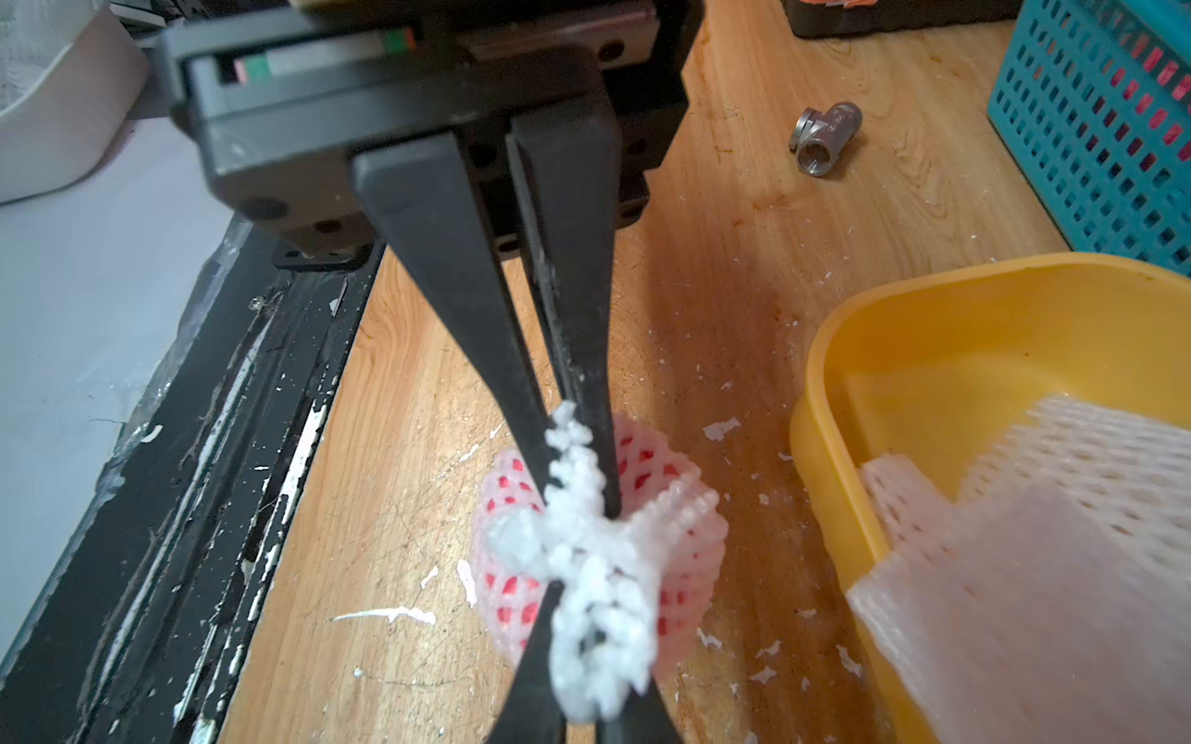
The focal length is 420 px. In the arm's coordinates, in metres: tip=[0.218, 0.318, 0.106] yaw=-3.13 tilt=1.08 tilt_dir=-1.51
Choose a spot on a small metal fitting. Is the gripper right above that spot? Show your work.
Small metal fitting: at (820, 135)
Going straight down, the gripper lands at: (585, 600)
Offset right in the image: about 0.157 m
Offset up in the image: about 0.271 m
Image right, in the arm's axes = (cos(yaw), sin(yaw)) = (cos(-3.13), sin(-3.13)) = (-1.000, -0.012)
Image up, in the arm's axes = (-sin(yaw), cos(yaw)) = (0.012, -1.000)
Move = offset right * image right + offset up * image up = 0.157 * (-1.000, -0.012) + 0.271 * (0.012, -1.000) = (-0.154, -0.273) m
New position = tip + move = (0.218, 0.318) + (-0.154, -0.273) = (0.064, 0.045) m
Distance to move = sqrt((-0.154)^2 + (-0.273)^2) = 0.313 m
Lined up (within 0.02 m)? 0.313 >= 0.02, so no
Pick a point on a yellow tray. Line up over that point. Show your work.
Yellow tray: at (936, 354)
Going straight down, the gripper lands at: (585, 600)
Offset right in the image: about 0.169 m
Offset up in the image: about 0.110 m
Image right, in the arm's axes = (cos(yaw), sin(yaw)) = (cos(-3.13), sin(-3.13)) = (-1.000, -0.012)
Image up, in the arm's axes = (-sin(yaw), cos(yaw)) = (0.012, -1.000)
Move = offset right * image right + offset up * image up = 0.169 * (-1.000, -0.012) + 0.110 * (0.012, -1.000) = (-0.168, -0.112) m
New position = tip + move = (0.218, 0.318) + (-0.168, -0.112) = (0.050, 0.206) m
Distance to move = sqrt((-0.168)^2 + (-0.112)^2) = 0.202 m
Already lined up (within 0.02 m)? 0.202 >= 0.02, so no
